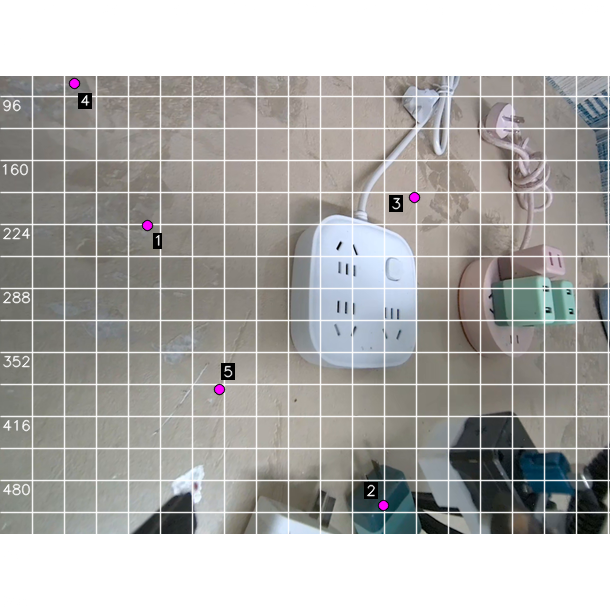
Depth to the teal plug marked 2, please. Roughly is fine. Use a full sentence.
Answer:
The camera sees the teal plug marked 2 at a depth of 0.22 m.
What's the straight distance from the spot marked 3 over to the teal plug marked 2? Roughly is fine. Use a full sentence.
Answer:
The segment joining the spot marked 3 and the teal plug marked 2 has a length of 0.25 m.
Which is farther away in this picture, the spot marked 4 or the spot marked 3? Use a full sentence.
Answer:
Of the spot marked 4 and the spot marked 3, the one sitting further away is the spot marked 3.
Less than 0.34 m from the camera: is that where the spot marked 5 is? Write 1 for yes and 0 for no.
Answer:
1
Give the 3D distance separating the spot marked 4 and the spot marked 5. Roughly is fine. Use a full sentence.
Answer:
The direct distance between the spot marked 4 and the spot marked 5 works out to 0.18 m.
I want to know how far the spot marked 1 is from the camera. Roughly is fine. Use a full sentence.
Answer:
From the viewpoint of this photo, the spot marked 1 is 0.20 m away.
